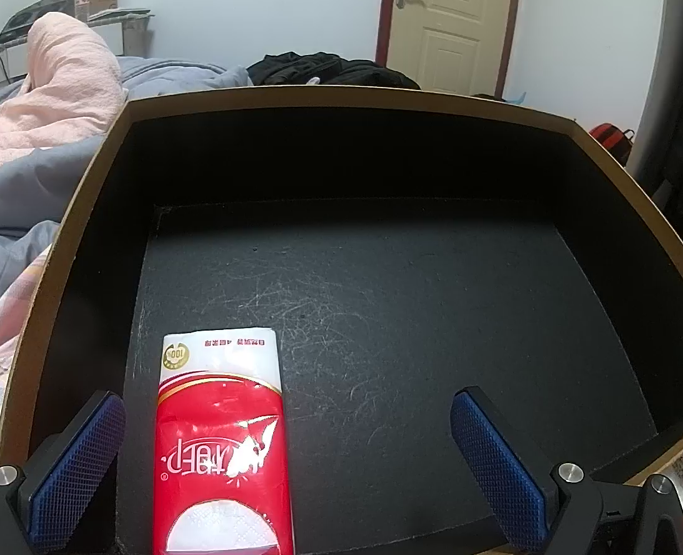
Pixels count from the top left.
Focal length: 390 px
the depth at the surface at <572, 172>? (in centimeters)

~26.0 centimetres

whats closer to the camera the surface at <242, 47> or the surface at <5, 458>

the surface at <5, 458>

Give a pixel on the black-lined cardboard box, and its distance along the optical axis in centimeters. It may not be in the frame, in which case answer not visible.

<408, 119>, 24.0 centimetres

